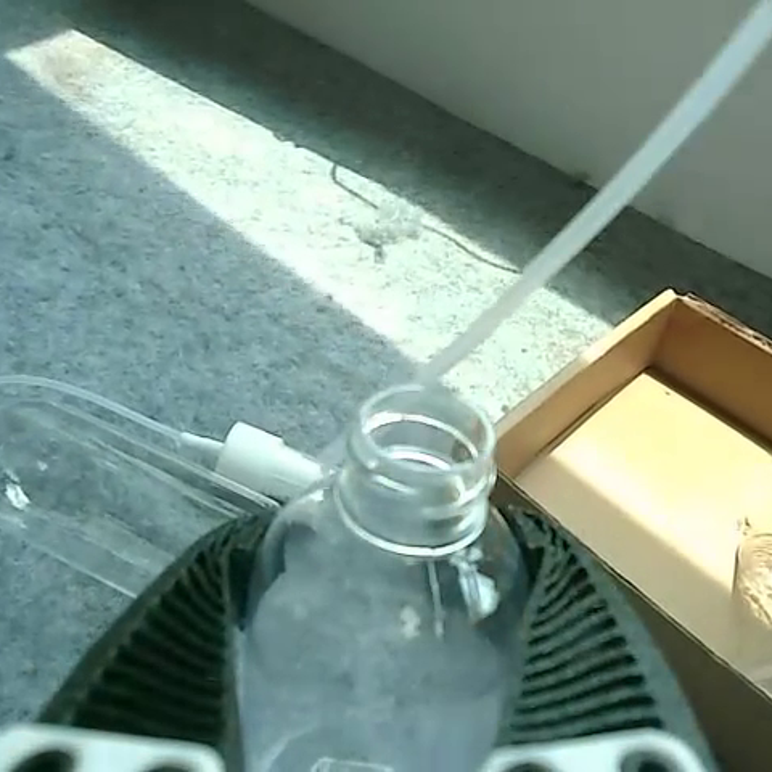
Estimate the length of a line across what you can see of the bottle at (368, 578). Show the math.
Actual span ≈ 4.1 cm
Endpoints: (253, 578), (526, 578)
Apparent span = 526 - 253 = 273 px
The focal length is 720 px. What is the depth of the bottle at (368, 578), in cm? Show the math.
Depth = focal length × actual span / apparent span = 720 × 4.1 / 273 = 10.8 cm
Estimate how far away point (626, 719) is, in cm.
8.1
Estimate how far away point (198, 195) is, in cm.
38.6
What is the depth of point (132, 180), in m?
0.39
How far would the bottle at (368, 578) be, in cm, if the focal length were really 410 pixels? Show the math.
Depth = focal length × actual span / apparent span = 410 × 4.1 / 273 = 6.2 cm
